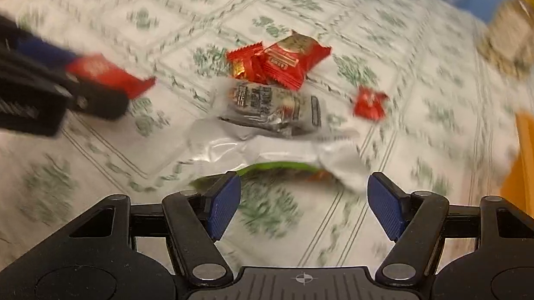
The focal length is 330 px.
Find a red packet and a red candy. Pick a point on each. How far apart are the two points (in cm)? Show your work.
Red packet: at (288, 60), depth: about 25.7 cm
Red candy: at (368, 104), depth: about 26.0 cm
Gap across the image: about 7.3 cm
Depth gap = 26.0 - 25.7 = 0.3 cm
Distance = sqrt(gap across the image^2 + depth gap^2) = sqrt(7.3^2 + 0.3^2) = 7.3 cm
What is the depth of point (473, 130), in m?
0.290
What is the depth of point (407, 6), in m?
0.508
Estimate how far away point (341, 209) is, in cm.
19.1
